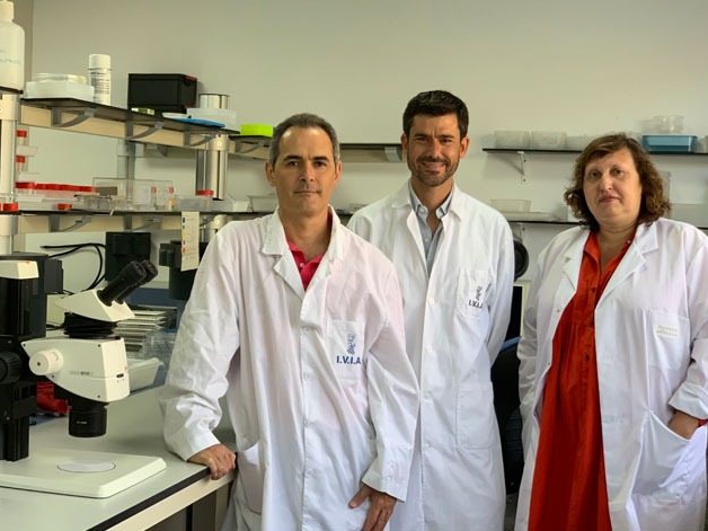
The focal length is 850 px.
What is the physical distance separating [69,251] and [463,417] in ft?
9.82

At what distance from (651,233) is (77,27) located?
361 centimetres

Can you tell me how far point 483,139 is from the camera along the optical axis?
4.08m

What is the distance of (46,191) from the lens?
8.68ft

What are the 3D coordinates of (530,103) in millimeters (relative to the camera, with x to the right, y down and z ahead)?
(838, -771, 4027)

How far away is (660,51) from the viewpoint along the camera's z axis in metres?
3.87

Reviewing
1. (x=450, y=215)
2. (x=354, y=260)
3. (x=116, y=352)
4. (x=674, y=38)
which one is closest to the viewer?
(x=116, y=352)

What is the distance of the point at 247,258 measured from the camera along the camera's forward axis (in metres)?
1.89

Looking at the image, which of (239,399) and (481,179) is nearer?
(239,399)

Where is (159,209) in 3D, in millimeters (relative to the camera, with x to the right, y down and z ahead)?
(-727, -211, 3187)

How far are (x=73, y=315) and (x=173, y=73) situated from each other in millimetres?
2979

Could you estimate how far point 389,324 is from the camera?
193 centimetres

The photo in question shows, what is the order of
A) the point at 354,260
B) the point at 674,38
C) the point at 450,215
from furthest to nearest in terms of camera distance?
the point at 674,38 → the point at 450,215 → the point at 354,260

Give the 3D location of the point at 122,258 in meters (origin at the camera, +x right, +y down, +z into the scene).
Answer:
(-0.99, -0.03, 3.66)

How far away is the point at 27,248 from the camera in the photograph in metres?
4.51

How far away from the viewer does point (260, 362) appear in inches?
72.0

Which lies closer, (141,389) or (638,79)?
(141,389)

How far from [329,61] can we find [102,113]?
166cm

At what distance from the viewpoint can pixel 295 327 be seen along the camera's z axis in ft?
6.05

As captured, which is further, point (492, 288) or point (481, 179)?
point (481, 179)

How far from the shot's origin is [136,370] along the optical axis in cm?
236

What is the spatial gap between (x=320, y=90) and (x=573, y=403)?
260 centimetres

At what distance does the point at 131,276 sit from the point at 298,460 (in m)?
0.54
